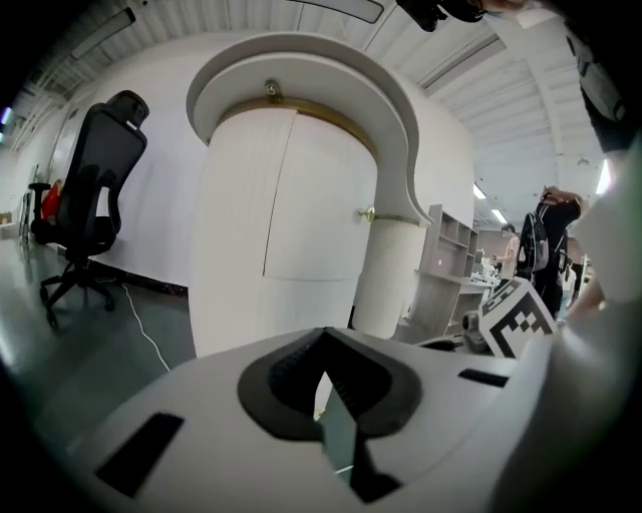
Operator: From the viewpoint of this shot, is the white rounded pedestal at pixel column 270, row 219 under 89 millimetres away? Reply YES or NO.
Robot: NO
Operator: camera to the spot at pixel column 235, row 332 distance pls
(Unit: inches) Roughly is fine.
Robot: I'd say 7 inches.
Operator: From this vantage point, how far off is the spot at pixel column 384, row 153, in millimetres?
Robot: Depth: 261 millimetres.
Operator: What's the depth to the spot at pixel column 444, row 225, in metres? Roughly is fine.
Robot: The camera is 1.14 metres from the spot at pixel column 444, row 225.
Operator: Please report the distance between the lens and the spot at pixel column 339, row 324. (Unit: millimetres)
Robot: It's about 251 millimetres away.
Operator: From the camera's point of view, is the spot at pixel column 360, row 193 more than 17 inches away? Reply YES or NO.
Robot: NO
